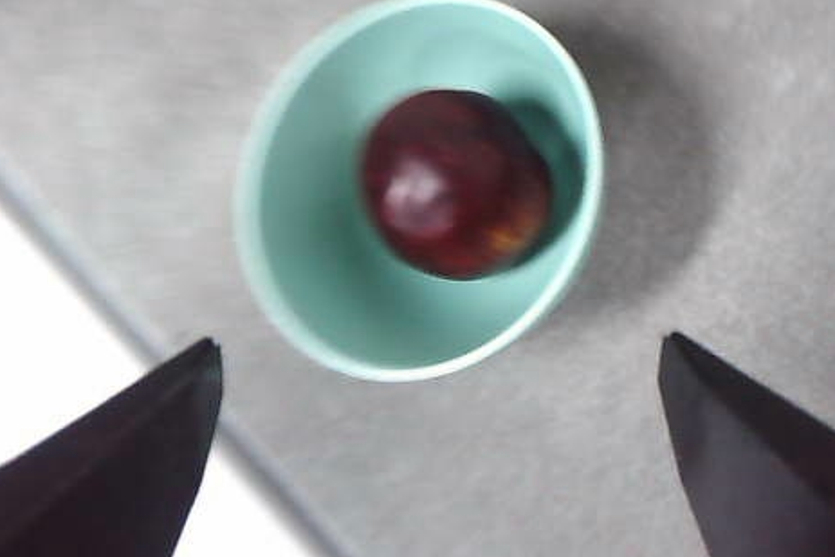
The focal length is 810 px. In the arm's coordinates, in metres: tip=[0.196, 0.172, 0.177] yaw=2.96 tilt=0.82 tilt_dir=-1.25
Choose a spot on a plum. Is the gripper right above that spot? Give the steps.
Plum: at (457, 184)
Going straight down, the gripper lands at: (663, 406)
Gap right in the image ≈ -0.039 m
Gap up in the image ≈ 0.058 m
Image right, in the arm's axes = (cos(yaw), sin(yaw)) = (cos(2.96), sin(2.96)) = (-0.984, 0.181)
Image up, in the arm's axes = (-sin(yaw), cos(yaw)) = (-0.181, -0.984)
Move = gap right · image right + gap up · image up = -0.039 · (-0.984, 0.181) + 0.058 · (-0.181, -0.984) = (0.028, -0.064) m
New position = tip + move = (0.196, 0.172) + (0.028, -0.064) = (0.224, 0.108) m
Length of the move = √(0.028² + (-0.064)²) = 0.070 m
Lined up (within 0.02 m)? 0.070 ≥ 0.02, so no
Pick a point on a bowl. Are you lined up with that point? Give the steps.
Bowl: at (298, 262)
Going straight down, the gripper lands at: (663, 406)
Gap right in the image ≈ -0.105 m
Gap up in the image ≈ 0.045 m
Image right, in the arm's axes = (cos(yaw), sin(yaw)) = (cos(2.96), sin(2.96)) = (-0.984, 0.181)
Image up, in the arm's axes = (-sin(yaw), cos(yaw)) = (-0.181, -0.984)
Move = gap right · image right + gap up · image up = -0.105 · (-0.984, 0.181) + 0.045 · (-0.181, -0.984) = (0.095, -0.063) m
New position = tip + move = (0.196, 0.172) + (0.095, -0.063) = (0.291, 0.109) m
Length of the move = √(0.095² + (-0.063)²) = 0.114 m
Lined up (within 0.02 m)? 0.114 ≥ 0.02, so no
